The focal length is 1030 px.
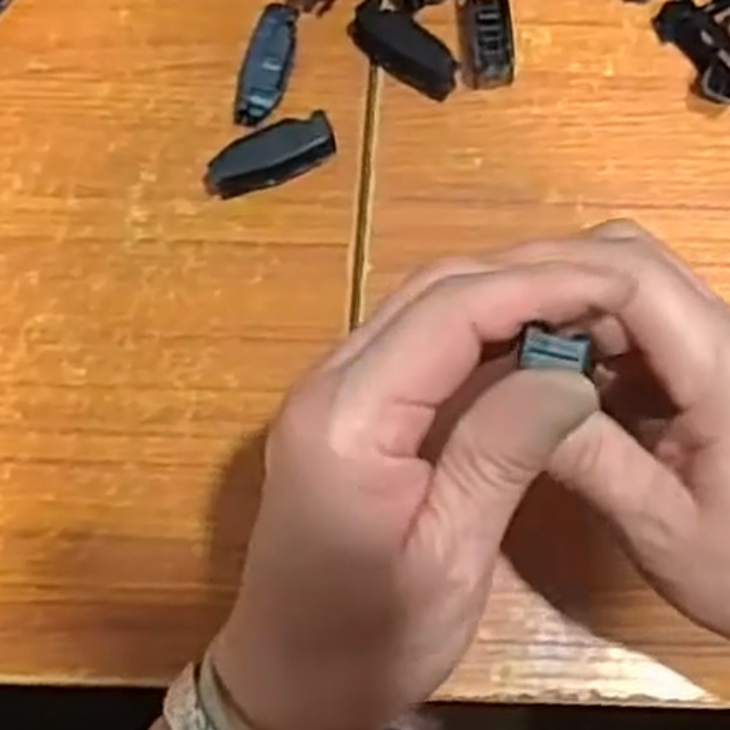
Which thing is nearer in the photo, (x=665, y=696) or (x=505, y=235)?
(x=665, y=696)

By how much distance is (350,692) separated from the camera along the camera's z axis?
251 millimetres

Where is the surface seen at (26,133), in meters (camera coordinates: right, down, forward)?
(-0.134, -0.093, 0.422)

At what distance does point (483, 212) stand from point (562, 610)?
150mm

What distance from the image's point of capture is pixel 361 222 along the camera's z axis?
39.8 cm

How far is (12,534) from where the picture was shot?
0.382m

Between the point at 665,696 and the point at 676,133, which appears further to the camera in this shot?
the point at 676,133

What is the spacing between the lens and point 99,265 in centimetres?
40.4

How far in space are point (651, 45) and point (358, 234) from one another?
0.147 meters

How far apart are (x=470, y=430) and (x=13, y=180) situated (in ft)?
0.821

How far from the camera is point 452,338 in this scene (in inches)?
9.50

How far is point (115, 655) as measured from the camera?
367 millimetres

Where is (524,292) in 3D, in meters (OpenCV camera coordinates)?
(0.038, -0.018, 0.244)

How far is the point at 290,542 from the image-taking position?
9.93 inches

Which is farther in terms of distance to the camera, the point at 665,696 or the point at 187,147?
the point at 187,147

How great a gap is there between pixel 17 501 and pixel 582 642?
20.3 cm

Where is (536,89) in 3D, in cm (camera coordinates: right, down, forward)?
(7.0, -11.2, 40.8)

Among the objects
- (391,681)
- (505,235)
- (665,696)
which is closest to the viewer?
(391,681)

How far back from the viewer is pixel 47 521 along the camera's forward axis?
381 mm

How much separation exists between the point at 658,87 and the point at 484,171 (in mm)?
83

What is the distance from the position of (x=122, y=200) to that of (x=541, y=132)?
0.550ft

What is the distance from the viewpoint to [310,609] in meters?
0.249

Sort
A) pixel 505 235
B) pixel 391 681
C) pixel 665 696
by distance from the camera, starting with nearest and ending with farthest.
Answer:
pixel 391 681 → pixel 665 696 → pixel 505 235
